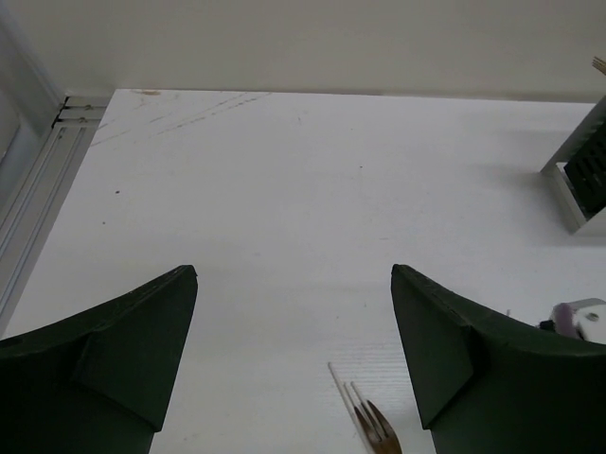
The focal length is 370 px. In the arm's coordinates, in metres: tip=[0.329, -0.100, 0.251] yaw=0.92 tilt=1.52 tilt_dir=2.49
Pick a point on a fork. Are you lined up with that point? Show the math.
Fork: at (377, 432)
Spot straight below the gripper: (289, 401)
Error right in the image ≈ 0.079 m
Error up in the image ≈ -0.026 m
Image right, in the arm's axes = (cos(yaw), sin(yaw)) = (cos(0.92), sin(0.92)) = (0.606, 0.796)
Image up, in the arm's axes = (-sin(yaw), cos(yaw)) = (-0.796, 0.606)
Move = error right × image right + error up × image up = 0.079 × (0.606, 0.796) + (-0.026) × (-0.796, 0.606) = (0.069, 0.047) m
Target = tip + move = (0.329, -0.100) + (0.069, 0.047) = (0.398, -0.053) m
Distance to move = √(0.069² + 0.047²) = 0.083 m
Lined up (within 0.02 m)? 0.083 ≥ 0.02, so no
